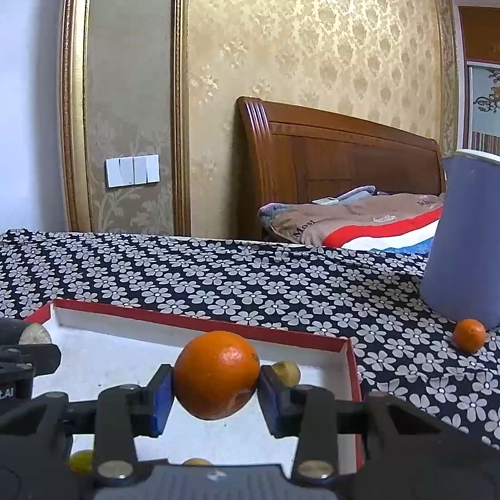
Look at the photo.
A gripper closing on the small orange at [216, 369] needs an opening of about 38 millimeters.
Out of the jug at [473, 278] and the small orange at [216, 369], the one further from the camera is the jug.
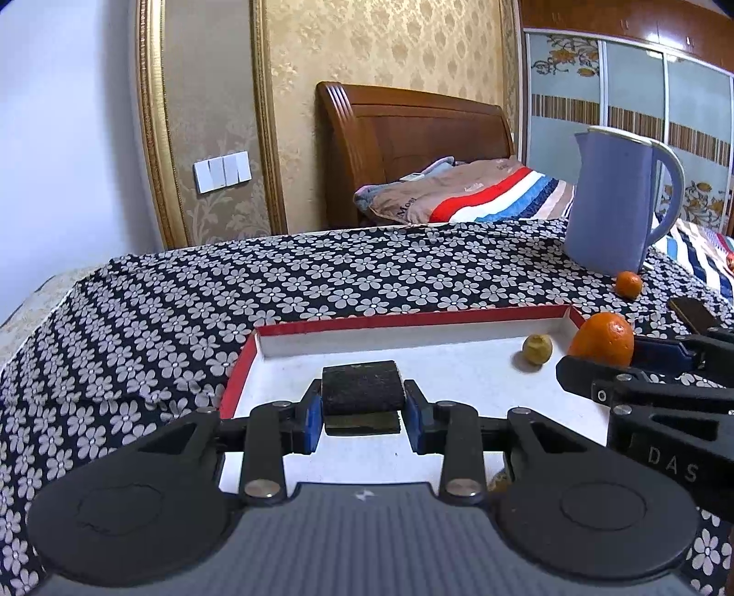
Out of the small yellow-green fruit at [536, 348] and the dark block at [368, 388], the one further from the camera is the small yellow-green fruit.
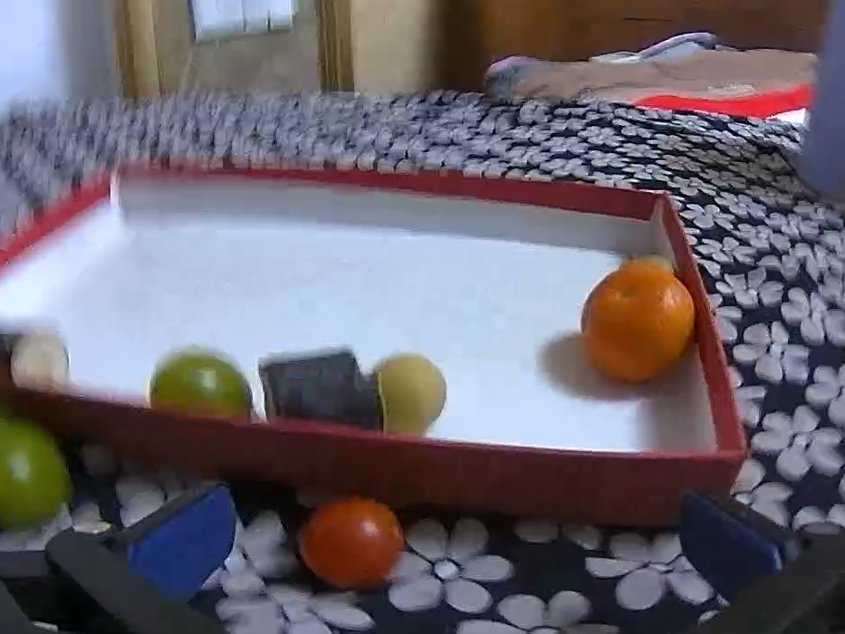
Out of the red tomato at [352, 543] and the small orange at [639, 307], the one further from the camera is the small orange.
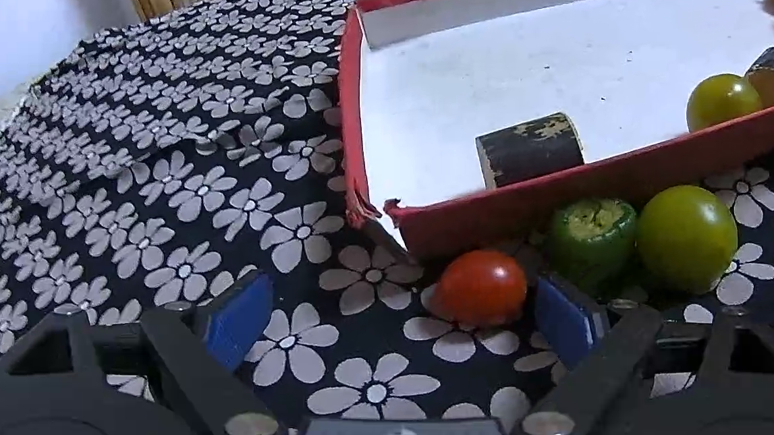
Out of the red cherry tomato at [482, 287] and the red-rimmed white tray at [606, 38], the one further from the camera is the red-rimmed white tray.
